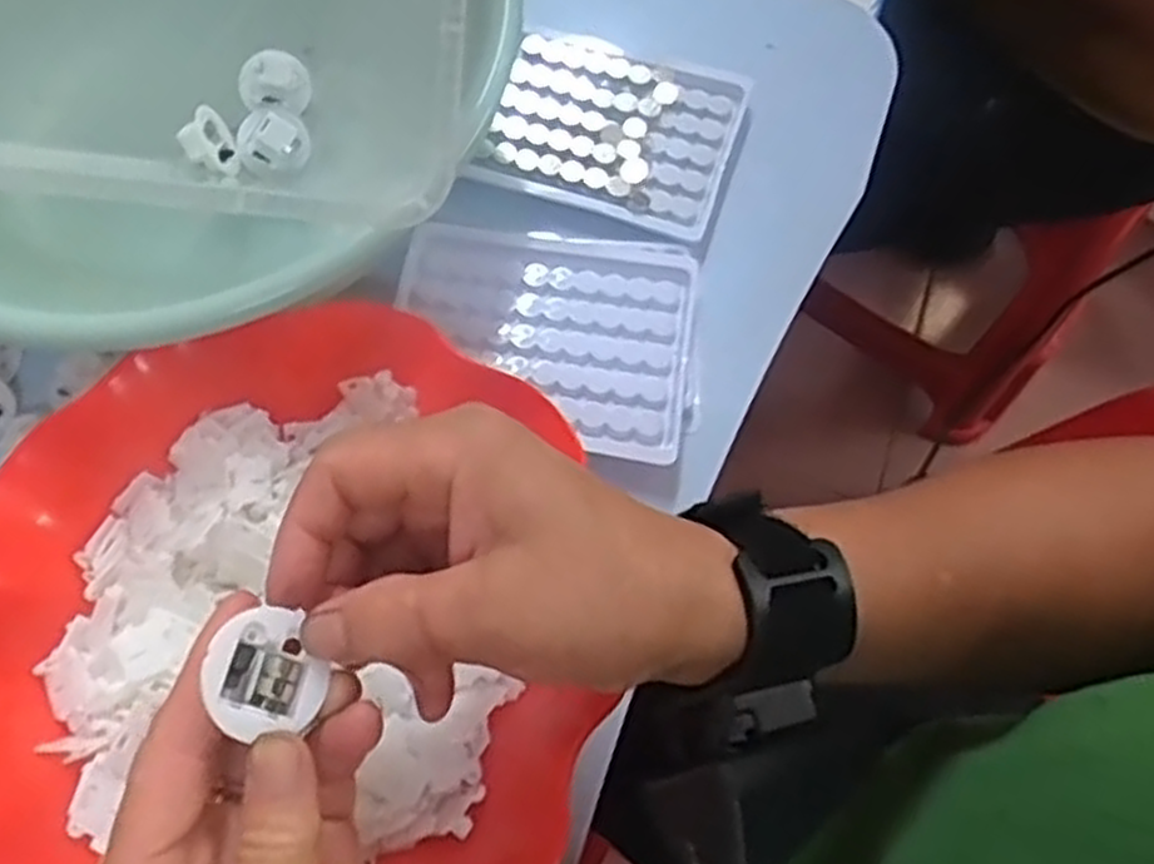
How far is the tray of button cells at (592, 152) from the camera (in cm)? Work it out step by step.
Opposite edges: (500, 97), (727, 170)
Actual span: about 11.5 cm
Span in pixels = sqrt((727 - 500)^2 + (170 - 97)^2) = 238 px
Focal length: about 940 px
Depth = focal length * actual span / span in pixels = 940 * 11.5 / 238 = 45.4 cm
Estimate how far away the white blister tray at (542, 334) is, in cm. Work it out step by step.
Opposite edges: (395, 304), (691, 332)
Actual span: about 13.0 cm
Span in pixels = sqrt((691 - 395)^2 + (332 - 304)^2) = 297 px
Depth = focal length * actual span / span in pixels = 940 * 13.0 / 297 = 41.1 cm
